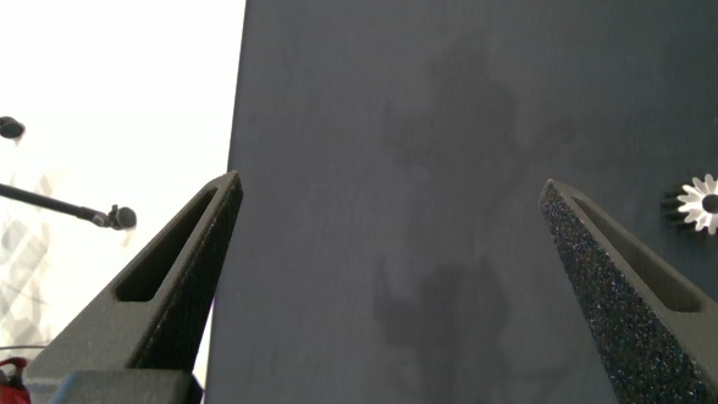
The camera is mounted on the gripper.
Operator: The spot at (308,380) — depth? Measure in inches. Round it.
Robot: I'd estimate 16 in.
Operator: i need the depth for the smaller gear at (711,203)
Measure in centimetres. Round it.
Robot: The smaller gear at (711,203) sits about 33 cm away.
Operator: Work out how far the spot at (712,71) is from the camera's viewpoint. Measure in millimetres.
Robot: Maybe 369 mm.
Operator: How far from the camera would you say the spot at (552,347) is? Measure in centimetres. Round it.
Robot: Somewhere near 37 cm.
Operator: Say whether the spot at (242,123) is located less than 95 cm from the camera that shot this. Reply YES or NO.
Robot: YES.
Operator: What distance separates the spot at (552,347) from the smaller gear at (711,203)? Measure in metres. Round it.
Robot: My estimate is 0.18 m.
